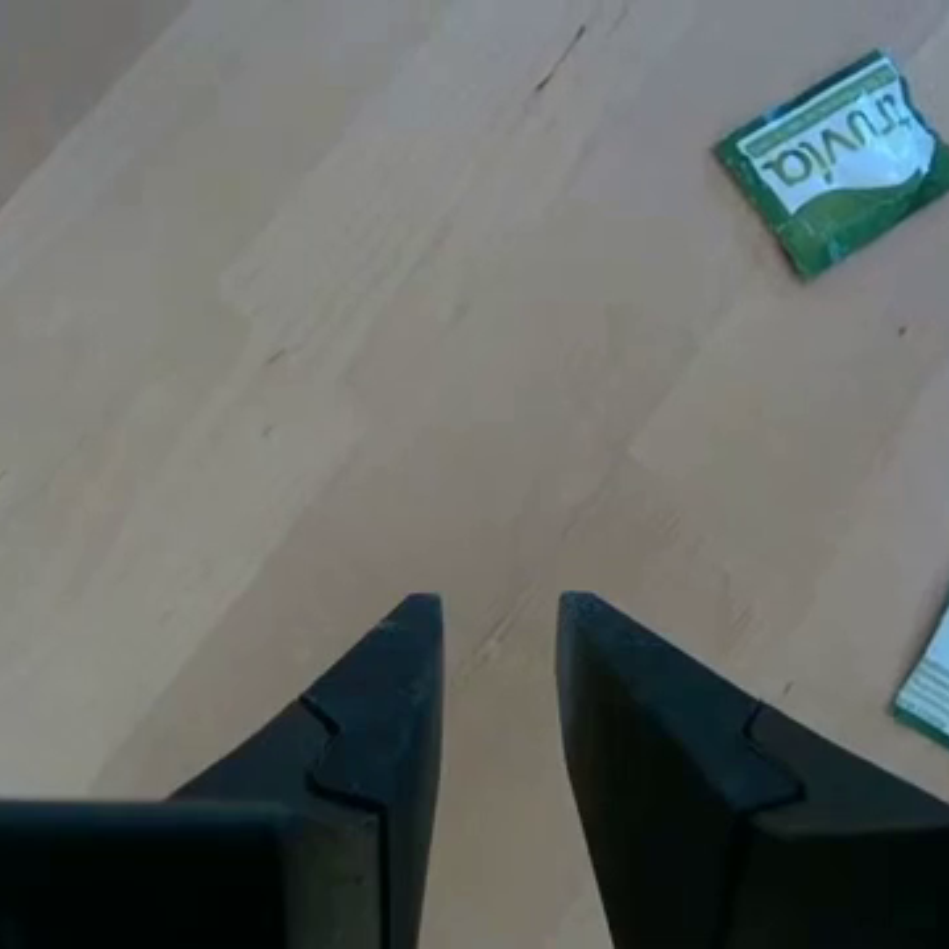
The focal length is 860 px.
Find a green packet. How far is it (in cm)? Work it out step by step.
Location: (842, 162)
Edges: (799, 96), (887, 230)
Size in the image = sqrt((887 - 799)**2 + (230 - 96)**2) = 160 px
True size ~ 3.9 cm
Distance = focal length * true size / size in the image = 860 * 3.9 / 160 = 21.0 cm
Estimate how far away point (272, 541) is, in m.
0.181
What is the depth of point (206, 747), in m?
0.175
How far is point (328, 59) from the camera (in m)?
0.195
